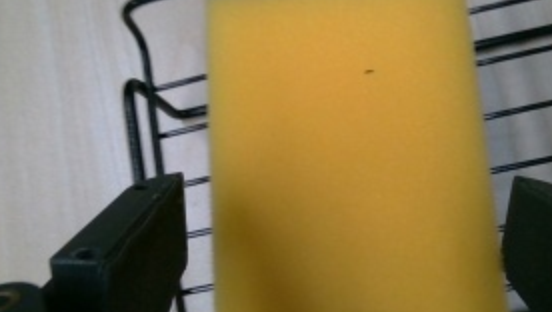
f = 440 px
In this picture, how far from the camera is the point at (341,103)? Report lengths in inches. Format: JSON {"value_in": 4.2}
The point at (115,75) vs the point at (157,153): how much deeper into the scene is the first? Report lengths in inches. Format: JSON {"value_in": 1.9}
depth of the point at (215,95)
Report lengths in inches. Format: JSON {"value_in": 4.4}
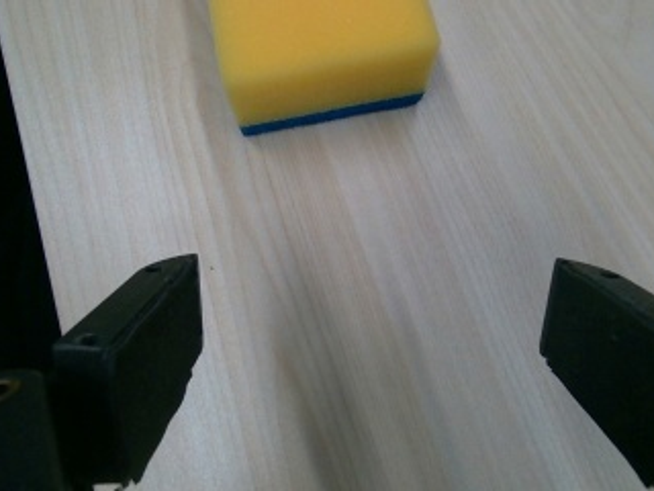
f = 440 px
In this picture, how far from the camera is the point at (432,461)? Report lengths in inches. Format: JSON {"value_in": 5.6}
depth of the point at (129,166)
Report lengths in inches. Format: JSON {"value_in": 6.4}
